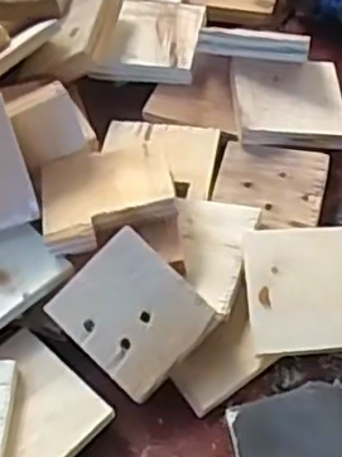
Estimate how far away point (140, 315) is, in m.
0.501
